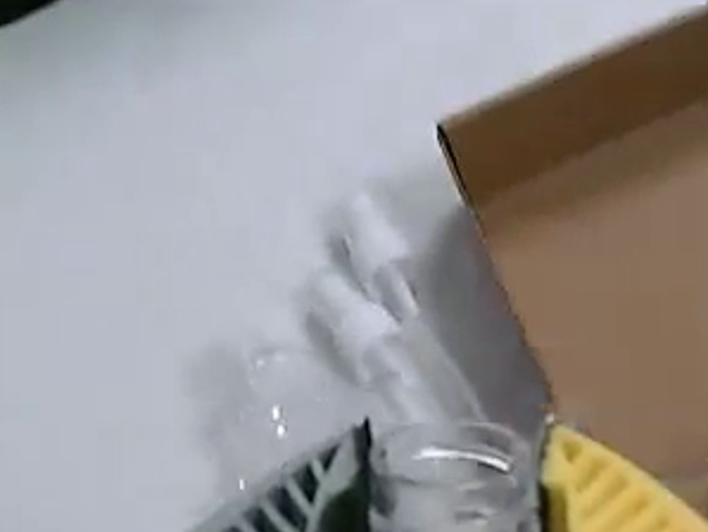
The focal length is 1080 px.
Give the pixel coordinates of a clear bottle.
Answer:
[452,528]

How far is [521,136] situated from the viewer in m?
0.376

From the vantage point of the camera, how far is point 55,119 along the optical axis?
0.455 m

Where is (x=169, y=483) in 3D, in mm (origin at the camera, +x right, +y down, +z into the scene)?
(-64, 76, 390)

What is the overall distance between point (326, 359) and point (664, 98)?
0.155m

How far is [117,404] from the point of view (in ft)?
1.329

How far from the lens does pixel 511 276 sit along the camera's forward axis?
0.383 meters

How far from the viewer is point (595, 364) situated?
1.205 feet

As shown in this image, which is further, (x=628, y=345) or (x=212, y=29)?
(x=212, y=29)

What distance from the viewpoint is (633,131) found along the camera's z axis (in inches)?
15.45

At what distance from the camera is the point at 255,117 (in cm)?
43.5

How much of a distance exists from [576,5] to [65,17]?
0.712ft

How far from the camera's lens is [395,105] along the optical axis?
0.424m

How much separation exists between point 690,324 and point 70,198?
0.802ft

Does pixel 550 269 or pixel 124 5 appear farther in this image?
pixel 124 5

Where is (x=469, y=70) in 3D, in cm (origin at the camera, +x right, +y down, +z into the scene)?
(4.5, -7.8, 42.3)

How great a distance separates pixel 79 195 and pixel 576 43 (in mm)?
206
